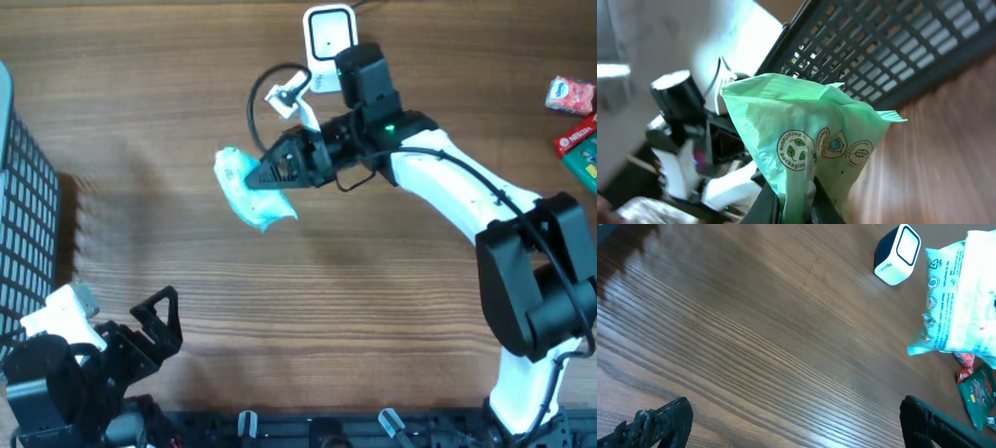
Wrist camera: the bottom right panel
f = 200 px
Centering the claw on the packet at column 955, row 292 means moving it 13.6 centimetres to the right and 3.1 centimetres up.
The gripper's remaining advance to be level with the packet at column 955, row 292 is 10.0 centimetres.
